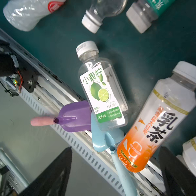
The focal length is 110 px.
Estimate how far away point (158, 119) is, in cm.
16.1
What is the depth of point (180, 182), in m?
0.07
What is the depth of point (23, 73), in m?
0.32
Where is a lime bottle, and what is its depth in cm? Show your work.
Location: (102, 91)
Endpoints: (84, 91), (117, 78)
Apparent size = √((117 − 84)² + (91 − 78)²) = 35 px
Actual size ≈ 7.0 cm
Depth = focal length × actual size / apparent size = 110 × 7.0 / 35 = 22.0 cm
